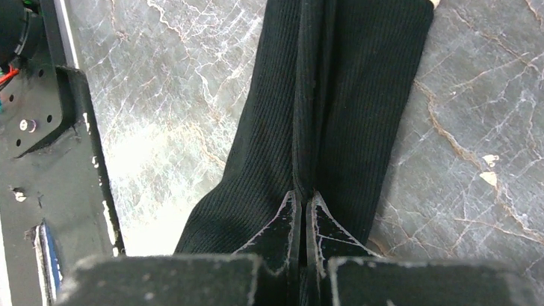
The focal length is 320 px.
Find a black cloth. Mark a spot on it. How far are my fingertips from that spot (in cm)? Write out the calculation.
Where the fingertips would meet: at (305, 197), depth ~ 15.0 cm
Black cloth: at (341, 44), depth ~ 15.4 cm
Ahead = object depth - fingertip depth = 15.4 - 15.0 = 0.4 cm
Right of the fingertips ~ 1.7 cm
Down from the fingertips ~ -7.2 cm
Straight-line distance = sqrt(ahead**2 + right**2 + down**2) = sqrt(0.4**2 + 1.7**2 + (-7.2)**2) = 7.4 cm
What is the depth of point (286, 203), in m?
0.126
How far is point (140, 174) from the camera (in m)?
0.207
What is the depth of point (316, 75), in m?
0.152
